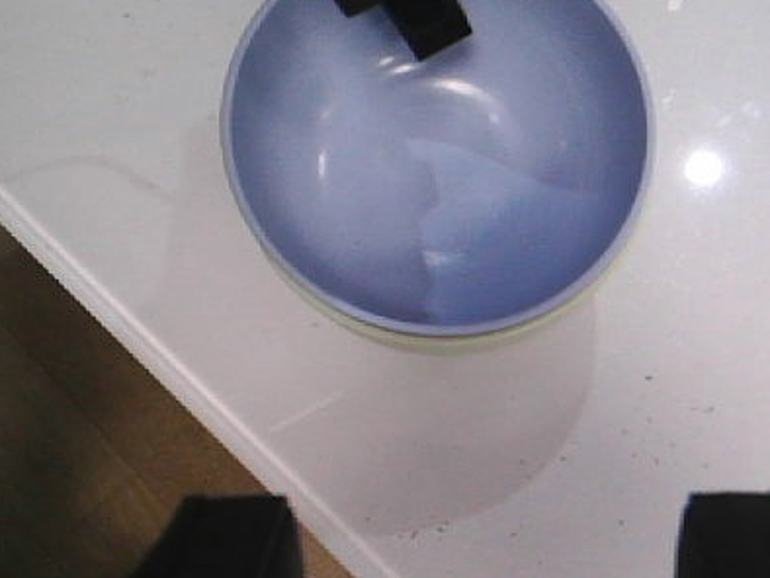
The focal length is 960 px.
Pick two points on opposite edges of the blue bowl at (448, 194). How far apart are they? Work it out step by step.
Actual size: about 13.4 cm
Opposite edges: (239, 200), (640, 76)
Size in pixels = sqrt((640 - 239)^2 + (200 - 76)^2) = 420 px
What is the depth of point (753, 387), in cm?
34.4
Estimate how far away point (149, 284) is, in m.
0.368
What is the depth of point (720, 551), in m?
0.101
